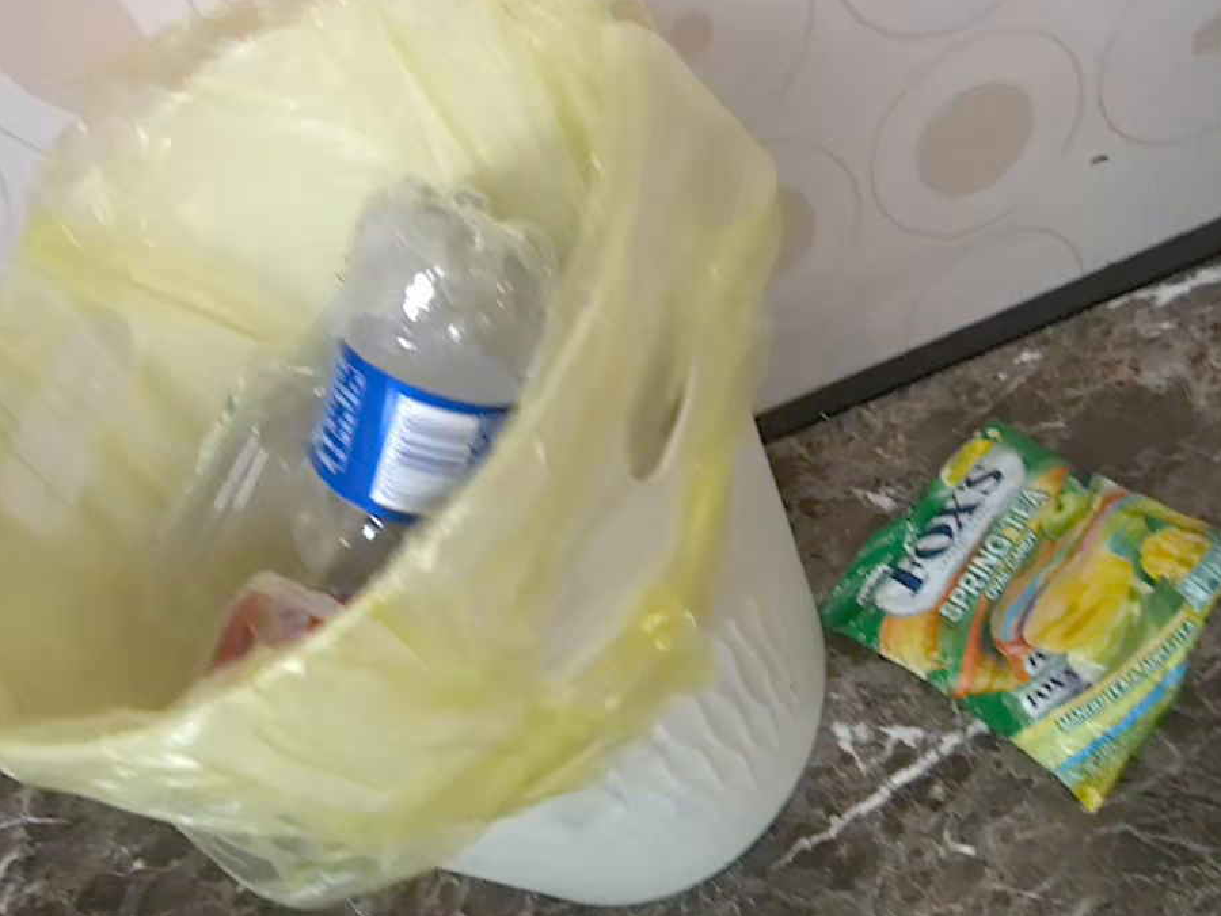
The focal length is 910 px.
(1) Does the green-yellow snack packet have to shift right or left so it's in the horizontal middle of the photo?
a) right
b) left
Solution: b
(2) For a robot that picked up the green-yellow snack packet, which way would it carry it to reach the white ribbed bin at (626, 840), left or right in the frame?
a) left
b) right
Solution: a
(3) Estimate the width of the green-yellow snack packet: is it below 0.1 metres?
a) Yes
b) No
Solution: b
(4) In the frame, which way do you look from the white ribbed bin at (626, 840) to find the green-yellow snack packet: down or up?
a) up
b) down
Solution: a
